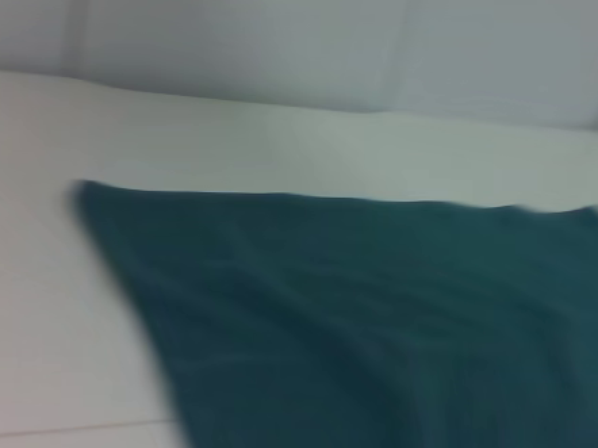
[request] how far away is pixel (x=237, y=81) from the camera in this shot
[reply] ~38.2 inches.
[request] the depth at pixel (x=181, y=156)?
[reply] ~29.3 inches.
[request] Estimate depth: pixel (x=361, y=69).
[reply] ~40.2 inches.
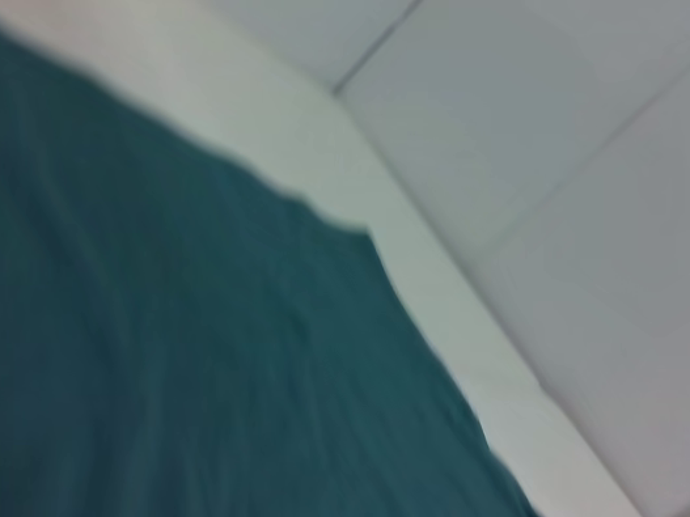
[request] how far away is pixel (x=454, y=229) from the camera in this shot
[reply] ~42.2 inches.
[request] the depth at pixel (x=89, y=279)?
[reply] ~16.3 inches.
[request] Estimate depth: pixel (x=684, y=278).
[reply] ~35.2 inches.
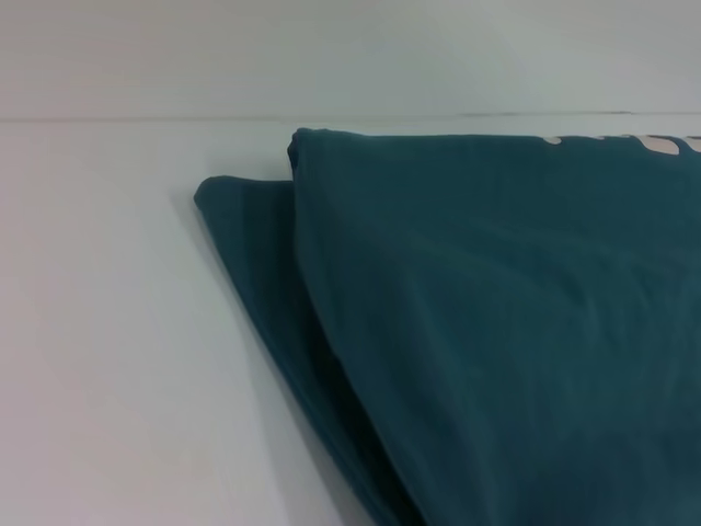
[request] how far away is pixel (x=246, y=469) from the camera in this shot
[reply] ~9.0 inches.
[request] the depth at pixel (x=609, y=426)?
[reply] ~10.8 inches.
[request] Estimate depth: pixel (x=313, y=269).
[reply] ~11.2 inches.
